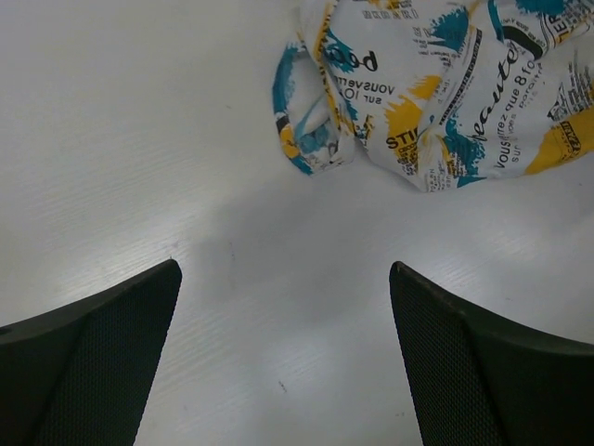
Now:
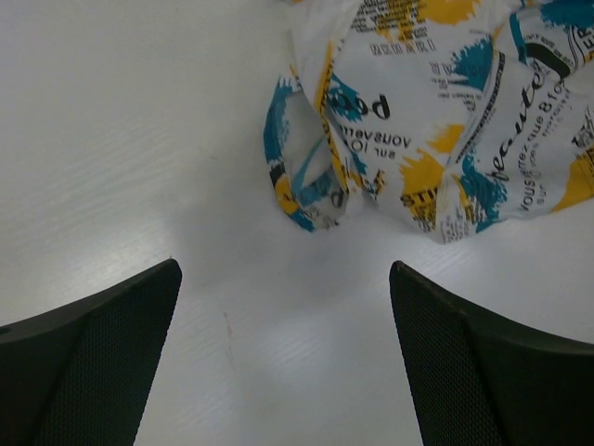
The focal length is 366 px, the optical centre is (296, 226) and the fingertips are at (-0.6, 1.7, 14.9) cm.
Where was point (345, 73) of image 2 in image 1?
[341, 32]
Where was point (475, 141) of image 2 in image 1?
[457, 105]
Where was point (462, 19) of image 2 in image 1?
out of view
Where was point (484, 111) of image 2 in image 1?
[464, 78]
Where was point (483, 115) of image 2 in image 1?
[462, 81]
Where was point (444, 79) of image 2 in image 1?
[424, 40]
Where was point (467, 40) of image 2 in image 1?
[444, 10]
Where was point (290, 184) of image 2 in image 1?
[292, 132]
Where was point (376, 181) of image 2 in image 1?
[365, 126]
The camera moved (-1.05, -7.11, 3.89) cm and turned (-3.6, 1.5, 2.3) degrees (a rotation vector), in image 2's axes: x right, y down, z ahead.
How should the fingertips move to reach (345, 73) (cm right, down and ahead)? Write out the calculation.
Match in image 1: (341, 32)
Lens distortion: small
With the camera's turn undone = (341, 32) rotated by (3.6, -1.5, -2.3) degrees = (324, 1)
Disparity in y = 1 - 73 = -72 px
Pixels from centre = 1 - 226 = -225 px
Depth = (focal length * move down - pixels from centre * move ahead) / disparity = (366 * (-7.11) - (-225) * 3.89) / (-72) = (-2602.26 - (-875.25)) / (-72) = -1727.01 / (-72) = 24.0 cm
Right of the camera = (x - centre x) * depth / focal length = (345 - 296) * 24.0 / 366 = 3.2 cm
Down from the camera = (y - centre y) * depth / focal length = (73 - 226) * 24.0 / 366 = -10.0 cm
Offset = (right, down, depth) - fingertips = (3.2, -10.0, 24.0) - (-0.6, 1.7, 14.9) = (3.8, -11.7, 9.1) cm
Between the fingers? no
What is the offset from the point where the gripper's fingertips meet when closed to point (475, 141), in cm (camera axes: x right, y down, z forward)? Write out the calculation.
Match in image 1: (457, 105)
Lens distortion: small
With the camera's turn undone = (457, 105) rotated by (3.6, -1.5, -2.3) degrees = (444, 74)
Disparity in y = 74 - 141 = -67 px
Pixels from centre = 74 - 226 = -152 px
Depth = (focal length * move down - pixels from centre * move ahead) / disparity = (366 * (-7.11) - (-152) * 3.89) / (-67) = (-2602.26 - (-591.28)) / (-67) = -2010.98 / (-67) = 30.0 cm
Right of the camera = (x - centre x) * depth / focal length = (475 - 296) * 30.0 / 366 = 14.7 cm
Down from the camera = (y - centre y) * depth / focal length = (141 - 226) * 30.0 / 366 = -7.0 cm
Offset = (right, down, depth) - fingertips = (14.7, -7.0, 30.0) - (-0.6, 1.7, 14.9) = (15.3, -8.7, 15.1) cm
Between the fingers? no
